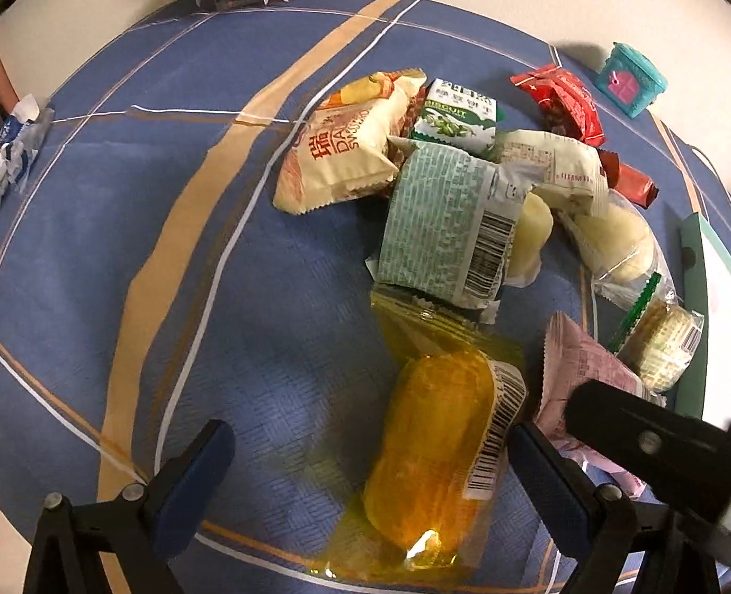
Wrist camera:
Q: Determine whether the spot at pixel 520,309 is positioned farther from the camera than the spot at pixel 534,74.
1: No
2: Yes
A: 1
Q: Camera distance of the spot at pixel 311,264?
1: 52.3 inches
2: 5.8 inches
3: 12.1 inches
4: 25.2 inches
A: 2
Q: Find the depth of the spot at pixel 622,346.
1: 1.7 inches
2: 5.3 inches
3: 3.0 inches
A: 2
